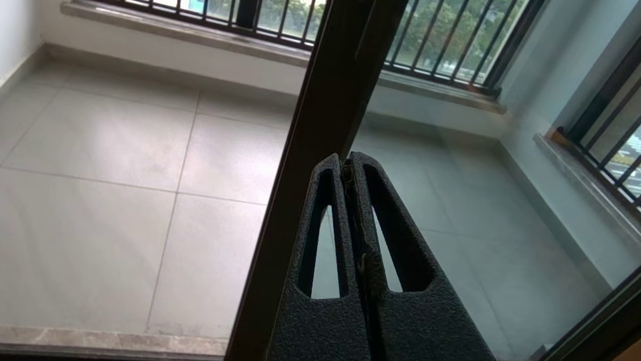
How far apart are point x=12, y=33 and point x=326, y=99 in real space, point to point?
5.3 feet

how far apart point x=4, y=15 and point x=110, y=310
3.7 feet

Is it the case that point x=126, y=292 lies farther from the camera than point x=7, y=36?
no

